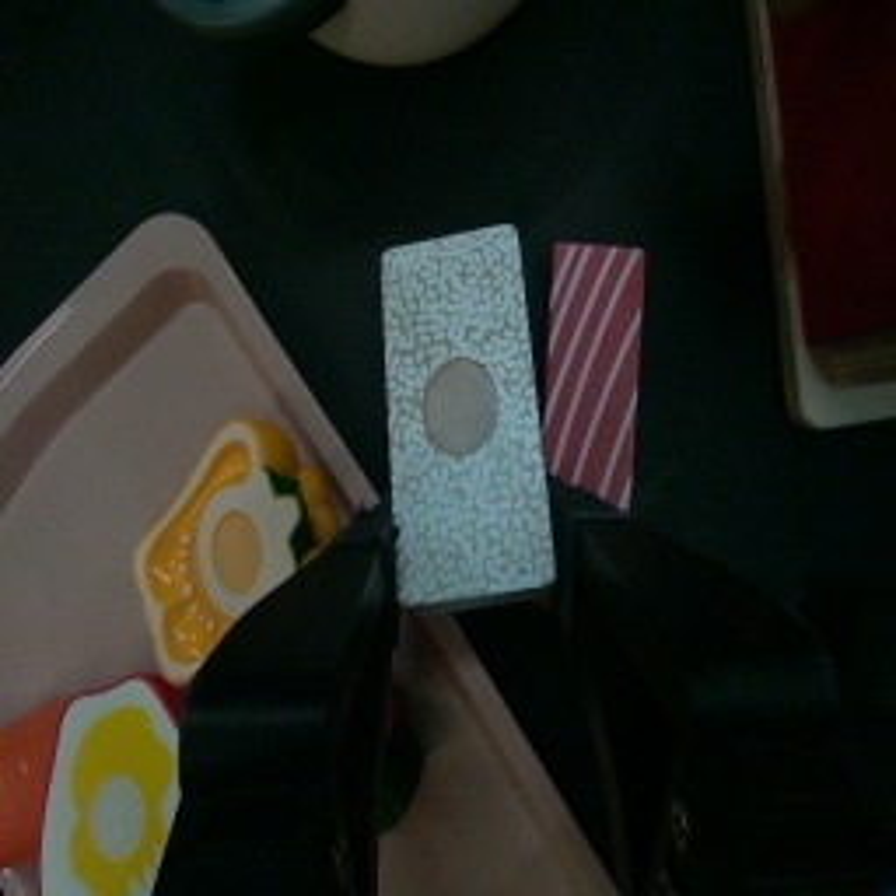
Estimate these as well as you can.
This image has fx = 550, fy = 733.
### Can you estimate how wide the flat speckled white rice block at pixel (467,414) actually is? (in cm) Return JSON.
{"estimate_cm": 3.3}

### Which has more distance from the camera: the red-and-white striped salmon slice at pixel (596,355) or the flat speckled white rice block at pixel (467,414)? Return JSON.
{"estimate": "red-and-white striped salmon slice"}

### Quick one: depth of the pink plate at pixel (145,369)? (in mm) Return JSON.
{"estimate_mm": 173}

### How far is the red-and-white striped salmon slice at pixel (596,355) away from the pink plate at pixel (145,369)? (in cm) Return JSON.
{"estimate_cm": 13.9}

